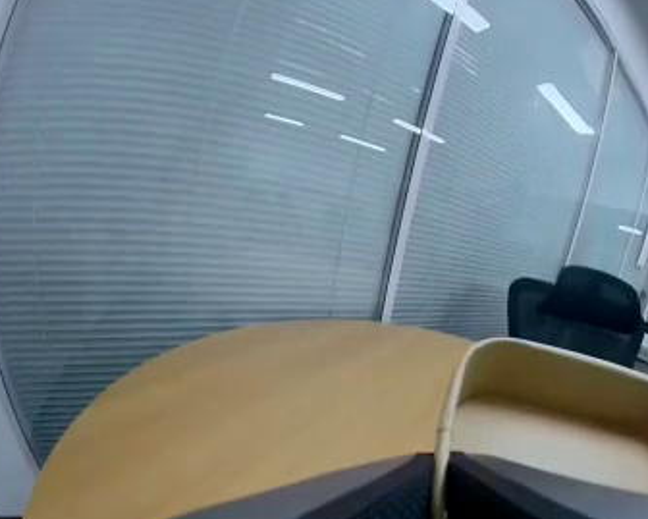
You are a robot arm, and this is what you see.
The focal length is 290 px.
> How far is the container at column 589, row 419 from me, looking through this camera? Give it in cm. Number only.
9.0
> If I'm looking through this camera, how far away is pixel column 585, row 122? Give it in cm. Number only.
98.9
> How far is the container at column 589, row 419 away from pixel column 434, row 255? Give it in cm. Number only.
84.8
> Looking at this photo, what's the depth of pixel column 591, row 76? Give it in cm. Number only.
93.5
